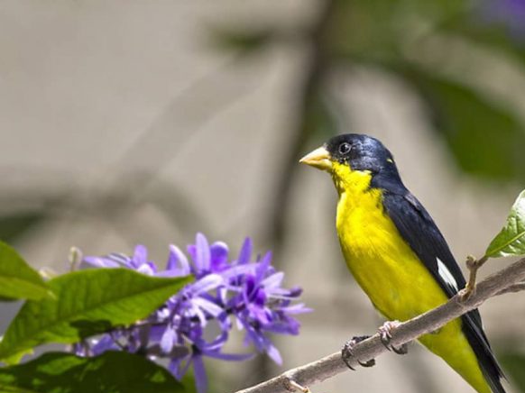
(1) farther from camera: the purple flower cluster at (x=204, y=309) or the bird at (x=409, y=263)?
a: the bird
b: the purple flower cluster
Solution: a
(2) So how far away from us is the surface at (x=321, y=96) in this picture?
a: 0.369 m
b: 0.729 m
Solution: b
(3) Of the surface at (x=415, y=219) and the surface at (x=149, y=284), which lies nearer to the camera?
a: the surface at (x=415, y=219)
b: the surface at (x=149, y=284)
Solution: b
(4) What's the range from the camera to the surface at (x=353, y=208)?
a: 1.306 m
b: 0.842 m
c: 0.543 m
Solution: c
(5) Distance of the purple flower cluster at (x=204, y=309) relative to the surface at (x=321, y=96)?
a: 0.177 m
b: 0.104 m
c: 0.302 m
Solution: c
